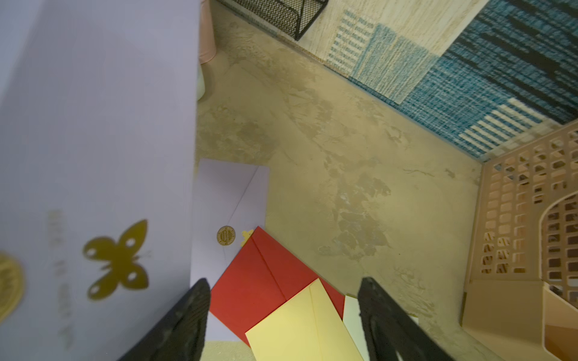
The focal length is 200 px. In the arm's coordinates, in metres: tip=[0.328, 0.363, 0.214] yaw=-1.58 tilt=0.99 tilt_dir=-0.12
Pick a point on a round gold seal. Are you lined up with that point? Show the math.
Round gold seal: pixel (225, 235)
Spot straight below the gripper: (259, 300)
Error right in the picture ≈ -0.054 m
Error up in the picture ≈ 0.074 m
Picture right, in the arm's axes = (cos(yaw), sin(yaw)) = (cos(-1.58), sin(-1.58)) = (-0.009, -1.000)
Picture up, in the arm's axes = (-sin(yaw), cos(yaw)) = (1.000, -0.009)
Move = error right · picture right + error up · picture up = -0.054 · (-0.009, -1.000) + 0.074 · (1.000, -0.009) = (0.074, 0.053) m
Goal = tip + move = (0.328, 0.363) + (0.074, 0.053) = (0.402, 0.416) m
Length of the move = √(0.074² + 0.053²) = 0.091 m
Lined up (within 0.02 m)? 0.091 ≥ 0.02, so no
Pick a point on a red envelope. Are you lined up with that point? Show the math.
Red envelope: pixel (265, 275)
Spot straight below the gripper: (259, 300)
Error right in the picture ≈ 0.006 m
Error up in the picture ≈ 0.027 m
Picture right, in the arm's axes = (cos(yaw), sin(yaw)) = (cos(-1.58), sin(-1.58)) = (-0.009, -1.000)
Picture up, in the arm's axes = (-sin(yaw), cos(yaw)) = (1.000, -0.009)
Move = error right · picture right + error up · picture up = 0.006 · (-0.009, -1.000) + 0.027 · (1.000, -0.009) = (0.027, -0.006) m
Goal = tip + move = (0.328, 0.363) + (0.027, -0.006) = (0.355, 0.357) m
Length of the move = √(0.027² + (-0.006)²) = 0.028 m
Lined up (within 0.02 m)? 0.028 ≥ 0.02, so no
